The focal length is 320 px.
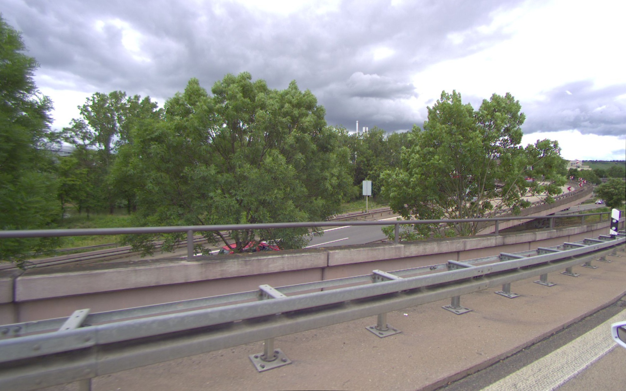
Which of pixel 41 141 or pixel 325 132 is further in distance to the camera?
pixel 325 132

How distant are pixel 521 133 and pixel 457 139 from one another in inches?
95.8

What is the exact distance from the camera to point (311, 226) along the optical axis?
10.3 meters

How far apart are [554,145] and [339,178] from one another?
915 cm

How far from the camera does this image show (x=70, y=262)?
19656mm

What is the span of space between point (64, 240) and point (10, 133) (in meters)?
2.82

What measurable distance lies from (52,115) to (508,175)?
15494mm

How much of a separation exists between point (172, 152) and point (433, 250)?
7565 millimetres

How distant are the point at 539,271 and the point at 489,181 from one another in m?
8.84

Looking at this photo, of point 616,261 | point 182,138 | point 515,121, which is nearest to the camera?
point 616,261

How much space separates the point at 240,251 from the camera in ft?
37.2

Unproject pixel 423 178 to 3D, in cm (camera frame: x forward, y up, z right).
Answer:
(1442, 86, 486)

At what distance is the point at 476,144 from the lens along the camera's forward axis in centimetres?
1142

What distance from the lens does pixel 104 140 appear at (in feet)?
192

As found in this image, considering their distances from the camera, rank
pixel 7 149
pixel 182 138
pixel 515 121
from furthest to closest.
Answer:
1. pixel 515 121
2. pixel 182 138
3. pixel 7 149

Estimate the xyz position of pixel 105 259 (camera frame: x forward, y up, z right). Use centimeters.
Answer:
(1993, -370, -1302)

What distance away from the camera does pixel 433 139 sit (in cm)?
1286

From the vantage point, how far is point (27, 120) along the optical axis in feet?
22.5

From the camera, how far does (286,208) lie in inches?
325

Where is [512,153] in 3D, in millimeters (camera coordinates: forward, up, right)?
(13474, 1802, 8275)

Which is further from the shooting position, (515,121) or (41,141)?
(515,121)

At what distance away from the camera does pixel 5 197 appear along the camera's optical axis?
5.59 metres
